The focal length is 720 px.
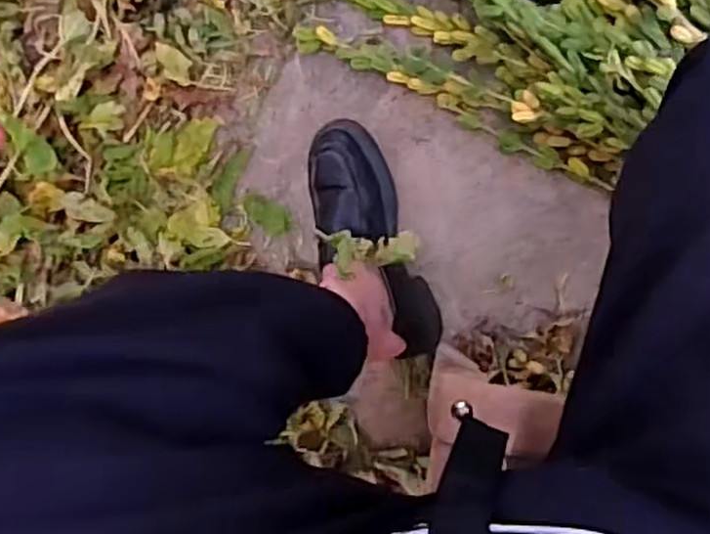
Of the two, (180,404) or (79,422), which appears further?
(180,404)

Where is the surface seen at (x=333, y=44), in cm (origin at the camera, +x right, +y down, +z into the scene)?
(-2.0, -23.8, 75.9)

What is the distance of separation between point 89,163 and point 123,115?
0.205ft

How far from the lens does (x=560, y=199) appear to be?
73.4 centimetres

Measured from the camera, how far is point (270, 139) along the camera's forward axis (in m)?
0.811

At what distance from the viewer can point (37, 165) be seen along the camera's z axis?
806 millimetres

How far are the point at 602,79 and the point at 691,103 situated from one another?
1.002 ft

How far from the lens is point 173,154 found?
0.813m

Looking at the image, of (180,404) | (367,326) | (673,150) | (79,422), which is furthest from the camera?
(367,326)

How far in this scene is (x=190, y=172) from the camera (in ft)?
2.674

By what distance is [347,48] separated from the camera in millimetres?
760

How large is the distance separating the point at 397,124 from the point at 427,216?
104 mm

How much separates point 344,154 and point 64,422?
36.0 cm

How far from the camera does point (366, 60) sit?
0.749 meters

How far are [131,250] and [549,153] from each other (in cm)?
44.5

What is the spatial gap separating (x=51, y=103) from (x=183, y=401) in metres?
0.449

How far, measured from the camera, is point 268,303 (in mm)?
556

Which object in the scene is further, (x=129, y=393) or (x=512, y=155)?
(x=512, y=155)

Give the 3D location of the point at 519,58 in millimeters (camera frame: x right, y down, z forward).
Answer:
(163, -207, 682)

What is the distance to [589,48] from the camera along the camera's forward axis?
0.591m

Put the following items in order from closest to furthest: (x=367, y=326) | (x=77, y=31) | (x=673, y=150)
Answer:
(x=673, y=150) → (x=367, y=326) → (x=77, y=31)

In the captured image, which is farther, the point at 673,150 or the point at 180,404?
the point at 180,404

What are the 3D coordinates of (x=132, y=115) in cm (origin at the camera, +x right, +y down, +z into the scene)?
(-23.6, -16.8, 81.9)
